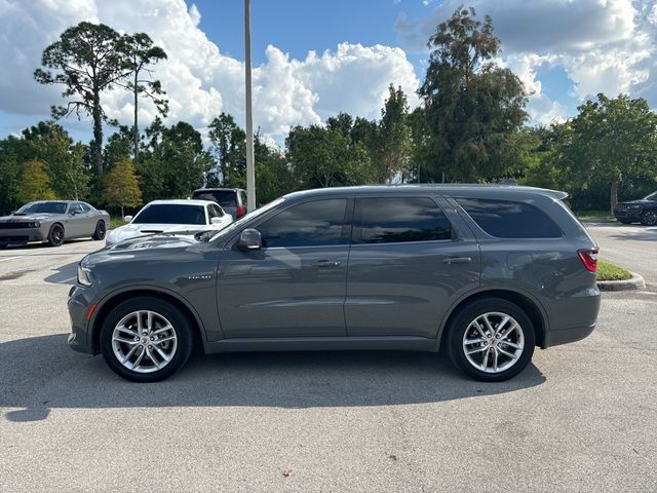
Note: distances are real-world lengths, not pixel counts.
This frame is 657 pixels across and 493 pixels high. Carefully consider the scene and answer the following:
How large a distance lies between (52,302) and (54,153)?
27.6 meters

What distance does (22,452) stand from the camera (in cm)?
336

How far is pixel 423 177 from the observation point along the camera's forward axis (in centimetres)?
7750

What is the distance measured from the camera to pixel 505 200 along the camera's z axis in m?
4.79

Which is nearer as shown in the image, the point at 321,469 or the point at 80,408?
the point at 321,469

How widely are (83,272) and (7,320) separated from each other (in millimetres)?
2996

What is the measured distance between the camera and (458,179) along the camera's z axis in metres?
35.9

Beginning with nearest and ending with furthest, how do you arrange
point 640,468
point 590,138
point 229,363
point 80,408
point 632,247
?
point 640,468 → point 80,408 → point 229,363 → point 632,247 → point 590,138

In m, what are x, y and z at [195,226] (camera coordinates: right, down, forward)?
(-2.65, -0.40, 10.16)

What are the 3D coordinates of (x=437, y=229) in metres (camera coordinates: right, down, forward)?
(1.00, -0.16, 4.67)

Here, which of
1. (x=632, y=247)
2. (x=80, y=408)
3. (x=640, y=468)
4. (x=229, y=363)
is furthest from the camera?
(x=632, y=247)

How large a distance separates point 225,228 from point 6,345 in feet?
9.79

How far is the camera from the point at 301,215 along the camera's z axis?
4.68 meters

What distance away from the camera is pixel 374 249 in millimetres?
4570

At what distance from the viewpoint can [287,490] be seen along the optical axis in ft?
9.66

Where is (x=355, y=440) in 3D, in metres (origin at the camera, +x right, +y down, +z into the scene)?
(0.19, 1.34, 3.54)

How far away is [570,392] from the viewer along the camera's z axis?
4.36 meters

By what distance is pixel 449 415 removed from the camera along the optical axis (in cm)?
392

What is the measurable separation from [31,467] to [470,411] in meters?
3.08

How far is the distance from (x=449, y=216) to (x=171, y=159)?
42459 millimetres

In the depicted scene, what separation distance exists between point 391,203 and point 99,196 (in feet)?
134

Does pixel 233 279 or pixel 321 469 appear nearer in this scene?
pixel 321 469

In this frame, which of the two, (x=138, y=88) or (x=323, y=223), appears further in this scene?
(x=138, y=88)
